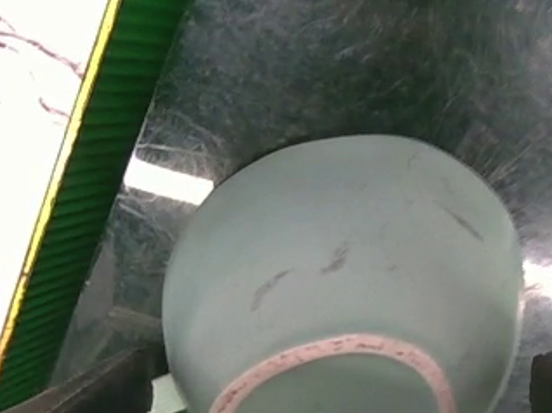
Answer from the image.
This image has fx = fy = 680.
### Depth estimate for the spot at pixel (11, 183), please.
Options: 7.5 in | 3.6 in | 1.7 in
7.5 in

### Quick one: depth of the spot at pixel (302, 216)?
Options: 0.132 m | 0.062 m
0.132 m

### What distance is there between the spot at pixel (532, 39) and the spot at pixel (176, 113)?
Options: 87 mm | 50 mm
87 mm

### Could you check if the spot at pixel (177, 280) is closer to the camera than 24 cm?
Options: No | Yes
Yes

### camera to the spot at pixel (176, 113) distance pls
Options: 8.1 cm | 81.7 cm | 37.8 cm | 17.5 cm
17.5 cm

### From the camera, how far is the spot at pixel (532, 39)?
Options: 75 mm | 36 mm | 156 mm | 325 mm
156 mm

